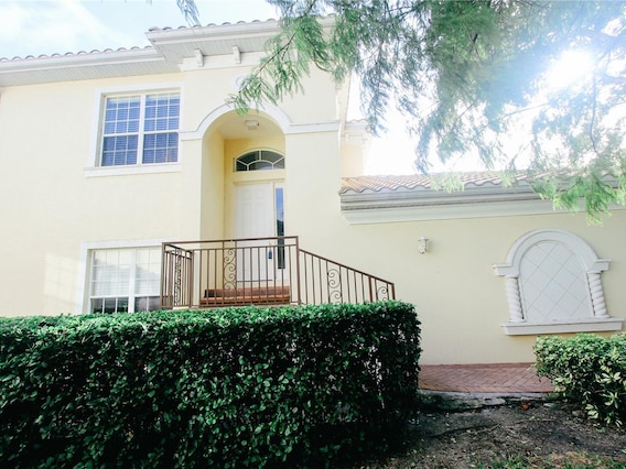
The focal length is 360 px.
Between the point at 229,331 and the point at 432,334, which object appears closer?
the point at 229,331

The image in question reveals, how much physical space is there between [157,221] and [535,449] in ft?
24.5

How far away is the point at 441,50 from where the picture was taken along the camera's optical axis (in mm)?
3738

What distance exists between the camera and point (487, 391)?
4867 millimetres

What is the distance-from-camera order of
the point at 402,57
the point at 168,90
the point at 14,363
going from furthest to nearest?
the point at 168,90 > the point at 402,57 > the point at 14,363

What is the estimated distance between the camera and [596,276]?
6754 millimetres

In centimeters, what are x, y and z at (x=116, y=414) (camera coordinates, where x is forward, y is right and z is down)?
(333, -182, 167)

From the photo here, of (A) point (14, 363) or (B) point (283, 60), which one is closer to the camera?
(A) point (14, 363)

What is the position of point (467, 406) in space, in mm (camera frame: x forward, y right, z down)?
(4545, 1947, 2168)

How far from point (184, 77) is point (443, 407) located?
8.42 m

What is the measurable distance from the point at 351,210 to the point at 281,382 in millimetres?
4383

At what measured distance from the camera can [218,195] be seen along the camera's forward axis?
8.72 metres

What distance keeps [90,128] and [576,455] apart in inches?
404

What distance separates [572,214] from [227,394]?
22.9 ft

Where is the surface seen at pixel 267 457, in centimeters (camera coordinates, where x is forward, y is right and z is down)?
(336, -43, 208)

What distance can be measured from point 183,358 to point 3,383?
160cm

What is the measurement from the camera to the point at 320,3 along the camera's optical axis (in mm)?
3678

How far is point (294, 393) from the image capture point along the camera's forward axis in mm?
3470

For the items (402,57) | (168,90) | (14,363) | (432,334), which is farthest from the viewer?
(168,90)

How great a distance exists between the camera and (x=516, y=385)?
203 inches

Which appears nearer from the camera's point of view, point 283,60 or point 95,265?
point 283,60

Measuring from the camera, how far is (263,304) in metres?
6.82

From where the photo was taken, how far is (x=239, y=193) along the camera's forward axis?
29.8ft
